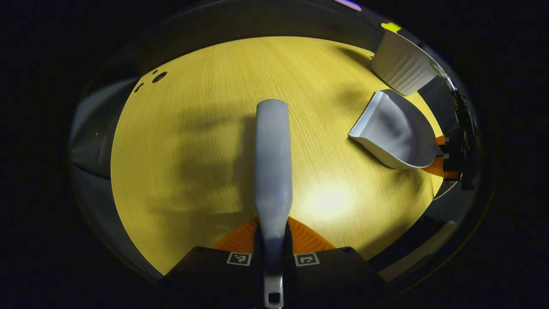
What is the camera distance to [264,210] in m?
0.09

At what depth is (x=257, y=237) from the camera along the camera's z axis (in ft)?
0.28

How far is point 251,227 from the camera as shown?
0.10 m

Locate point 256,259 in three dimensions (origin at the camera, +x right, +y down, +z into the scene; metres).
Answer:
(-0.010, 0.068, 0.060)

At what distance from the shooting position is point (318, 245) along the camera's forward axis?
0.236 ft

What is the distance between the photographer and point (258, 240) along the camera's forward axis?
0.270ft

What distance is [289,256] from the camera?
6.1 centimetres

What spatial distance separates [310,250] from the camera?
0.220ft

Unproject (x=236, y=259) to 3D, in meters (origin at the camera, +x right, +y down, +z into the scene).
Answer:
(-0.022, 0.066, 0.056)

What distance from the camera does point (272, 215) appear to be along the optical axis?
0.291 ft

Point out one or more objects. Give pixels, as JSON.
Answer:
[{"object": "dustpan", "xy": [397, 131]}, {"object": "white ribbed garbage bin", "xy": [403, 64]}, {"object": "broom", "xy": [273, 163]}, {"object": "wooden desktop", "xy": [192, 141]}]
